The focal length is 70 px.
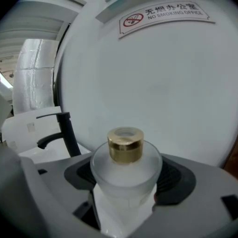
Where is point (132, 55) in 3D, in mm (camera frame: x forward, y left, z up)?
(124, -28, 144)

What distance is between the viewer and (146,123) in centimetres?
13.9

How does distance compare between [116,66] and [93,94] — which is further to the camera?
[93,94]

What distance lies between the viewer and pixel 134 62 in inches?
4.97

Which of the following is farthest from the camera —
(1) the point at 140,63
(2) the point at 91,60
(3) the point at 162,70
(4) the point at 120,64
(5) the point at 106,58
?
(2) the point at 91,60

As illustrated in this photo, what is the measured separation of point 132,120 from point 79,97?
287 millimetres

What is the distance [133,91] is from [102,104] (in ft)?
0.35

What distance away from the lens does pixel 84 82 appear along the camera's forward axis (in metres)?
0.26

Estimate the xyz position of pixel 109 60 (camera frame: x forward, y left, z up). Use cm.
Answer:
(16.6, 3.2, 16.6)

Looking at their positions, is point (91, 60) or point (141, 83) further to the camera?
point (91, 60)

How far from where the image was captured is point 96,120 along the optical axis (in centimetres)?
24.8

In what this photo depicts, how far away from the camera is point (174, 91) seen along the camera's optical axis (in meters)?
0.10

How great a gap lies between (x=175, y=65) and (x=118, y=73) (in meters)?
0.13

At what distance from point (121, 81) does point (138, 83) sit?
0.156 ft

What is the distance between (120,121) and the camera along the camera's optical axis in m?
0.18

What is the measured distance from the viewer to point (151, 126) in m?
0.13

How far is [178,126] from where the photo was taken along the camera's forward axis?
0.10m
